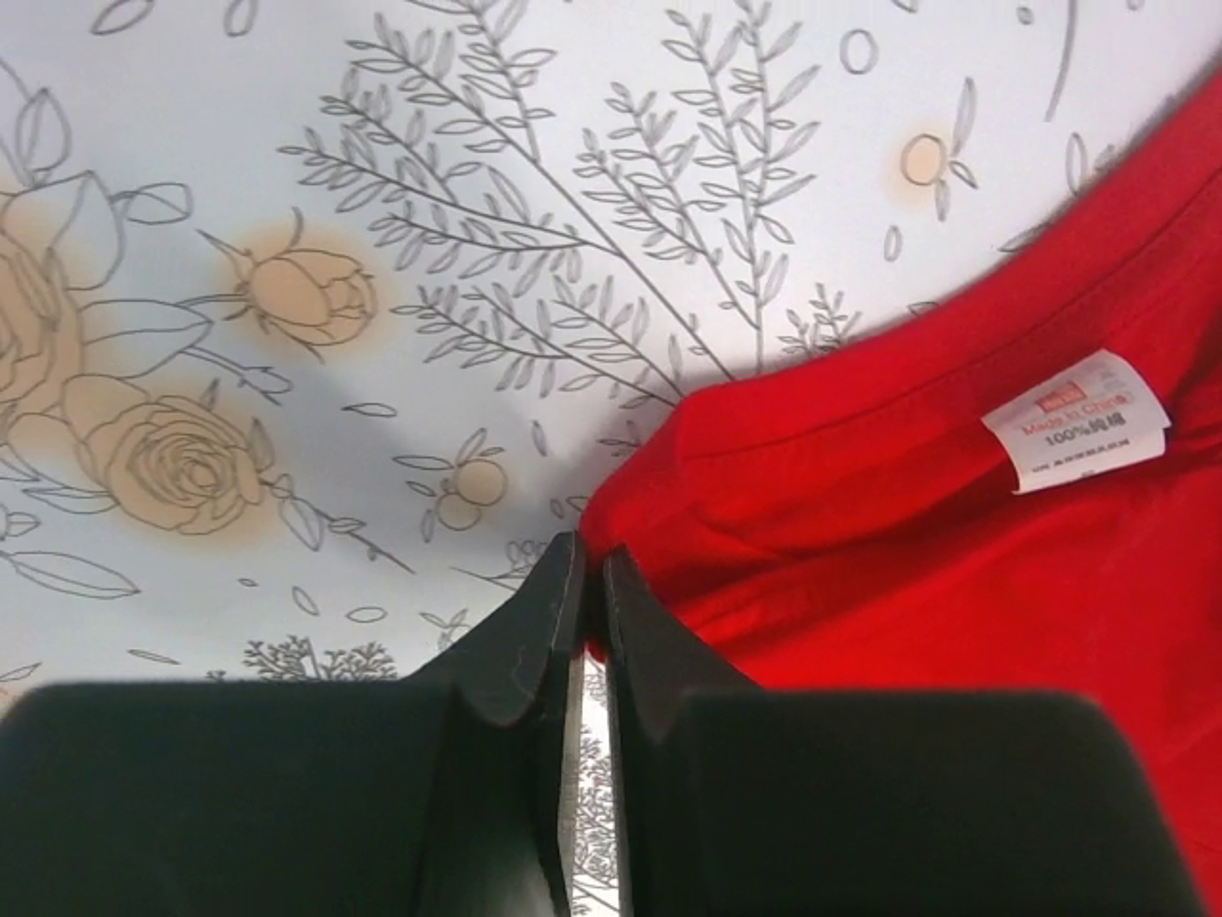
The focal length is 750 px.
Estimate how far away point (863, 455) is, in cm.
14.9
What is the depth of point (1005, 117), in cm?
12.8
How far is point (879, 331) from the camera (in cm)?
14.3
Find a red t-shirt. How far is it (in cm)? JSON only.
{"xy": [825, 514], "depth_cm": 15.2}
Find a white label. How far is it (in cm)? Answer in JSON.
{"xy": [1093, 421], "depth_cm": 14.2}
